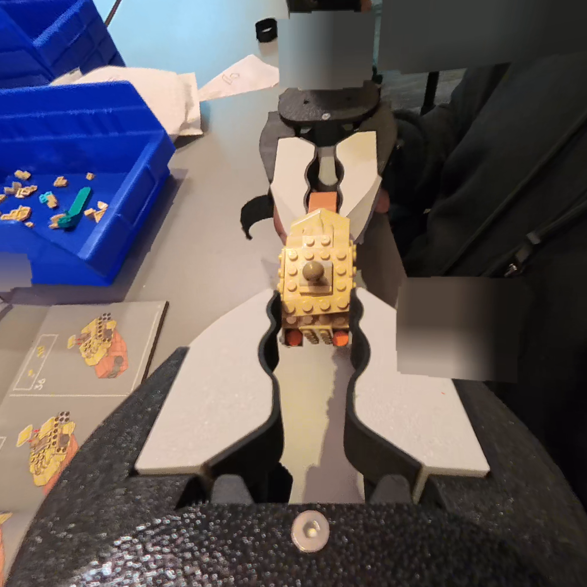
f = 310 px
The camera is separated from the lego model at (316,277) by 14.0 cm.
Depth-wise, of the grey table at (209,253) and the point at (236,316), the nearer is the point at (236,316).
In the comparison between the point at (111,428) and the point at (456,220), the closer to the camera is the point at (111,428).
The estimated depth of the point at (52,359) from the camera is 30.5 cm.
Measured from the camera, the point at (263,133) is 23.6 cm away.
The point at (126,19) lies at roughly 104.4 cm from the camera.
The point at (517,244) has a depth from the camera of 20.4 cm.
